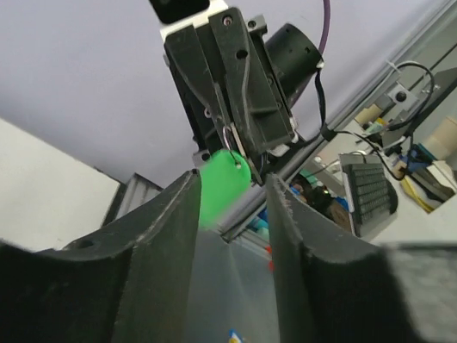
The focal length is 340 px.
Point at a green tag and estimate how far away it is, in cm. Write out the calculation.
Position in the image: (224, 179)
Endpoints: (199, 172), (233, 202)
Apparent size = √((233 - 199)² + (202 - 172)²) = 45 px
True size ≈ 2.2 cm
Distance from the camera = focal length × true size / apparent size = 340 × 2.2 / 45 = 16.6 cm
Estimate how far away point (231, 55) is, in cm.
22.1
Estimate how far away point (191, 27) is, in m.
0.238
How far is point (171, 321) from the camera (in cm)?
9.9
